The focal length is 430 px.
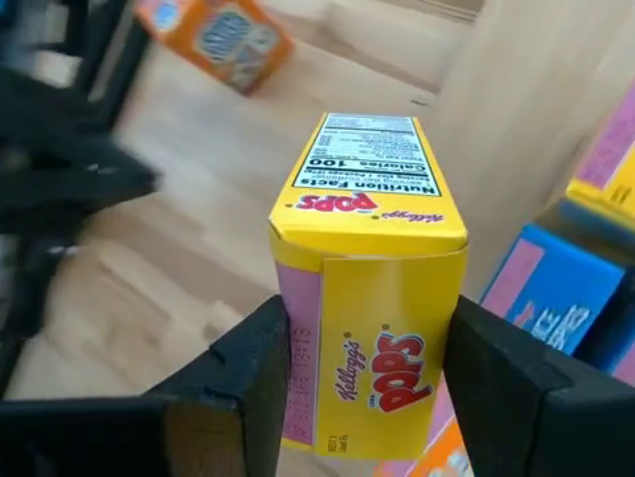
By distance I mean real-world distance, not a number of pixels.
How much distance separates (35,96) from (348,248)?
178 mm

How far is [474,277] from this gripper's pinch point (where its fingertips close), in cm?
22.0

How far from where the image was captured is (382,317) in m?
0.092

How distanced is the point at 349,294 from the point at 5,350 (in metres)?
0.625

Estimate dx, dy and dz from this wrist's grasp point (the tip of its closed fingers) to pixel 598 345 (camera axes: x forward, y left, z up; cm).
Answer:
(6.6, -10.4, -2.6)

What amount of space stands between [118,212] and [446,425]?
43.4cm

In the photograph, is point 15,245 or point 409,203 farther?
point 15,245

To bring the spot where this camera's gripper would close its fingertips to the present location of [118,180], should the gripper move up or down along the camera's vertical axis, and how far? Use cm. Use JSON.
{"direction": "up", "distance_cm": 4.2}

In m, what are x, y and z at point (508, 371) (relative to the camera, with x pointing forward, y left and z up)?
(0.071, -0.032, -0.022)

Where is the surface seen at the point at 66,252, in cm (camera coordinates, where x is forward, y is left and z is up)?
(52.7, 30.5, -1.7)

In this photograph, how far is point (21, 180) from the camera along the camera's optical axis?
0.184m

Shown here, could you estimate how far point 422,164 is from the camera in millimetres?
124

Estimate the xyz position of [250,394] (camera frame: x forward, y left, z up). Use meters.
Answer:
(0.067, 0.010, -0.024)

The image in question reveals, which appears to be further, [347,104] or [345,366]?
[347,104]

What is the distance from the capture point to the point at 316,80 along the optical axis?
40.6 cm

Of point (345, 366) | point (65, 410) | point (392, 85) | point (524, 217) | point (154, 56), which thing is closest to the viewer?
point (65, 410)

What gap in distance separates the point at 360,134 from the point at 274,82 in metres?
0.300

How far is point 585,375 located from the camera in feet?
0.213

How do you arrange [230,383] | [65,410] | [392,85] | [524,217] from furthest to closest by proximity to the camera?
[392,85] > [524,217] > [230,383] > [65,410]

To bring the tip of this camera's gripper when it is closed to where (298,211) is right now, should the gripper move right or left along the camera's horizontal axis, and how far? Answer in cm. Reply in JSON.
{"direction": "left", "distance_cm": 1.7}

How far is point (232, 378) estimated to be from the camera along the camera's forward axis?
6.5 centimetres

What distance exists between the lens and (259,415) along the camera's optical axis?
7.4 centimetres

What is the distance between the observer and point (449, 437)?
190 millimetres

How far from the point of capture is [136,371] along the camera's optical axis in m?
0.480

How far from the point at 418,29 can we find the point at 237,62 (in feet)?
0.534

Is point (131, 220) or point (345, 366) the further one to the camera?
point (131, 220)

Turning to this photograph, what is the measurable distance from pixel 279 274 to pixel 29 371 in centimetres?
59.9
